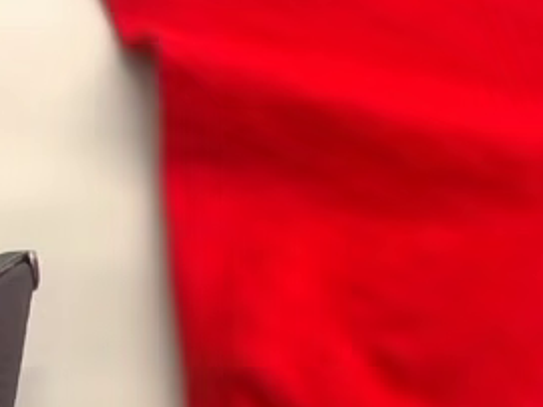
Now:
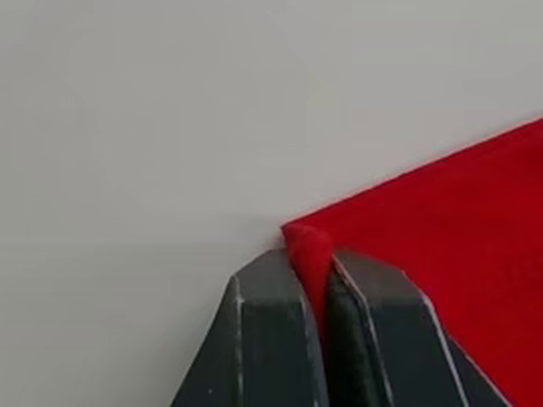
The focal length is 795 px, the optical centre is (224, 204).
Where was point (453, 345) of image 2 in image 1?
on the gripper
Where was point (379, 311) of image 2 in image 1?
on the gripper
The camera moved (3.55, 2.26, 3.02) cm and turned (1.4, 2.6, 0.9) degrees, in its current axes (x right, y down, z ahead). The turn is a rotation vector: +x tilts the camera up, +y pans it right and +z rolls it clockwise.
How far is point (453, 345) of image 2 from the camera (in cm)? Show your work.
Match in image 1: it moves with the camera, so can't triangulate
Depth by eye ~ 6.9 cm
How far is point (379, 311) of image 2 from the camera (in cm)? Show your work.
Match in image 1: it moves with the camera, so can't triangulate
Depth by eye ~ 7.2 cm
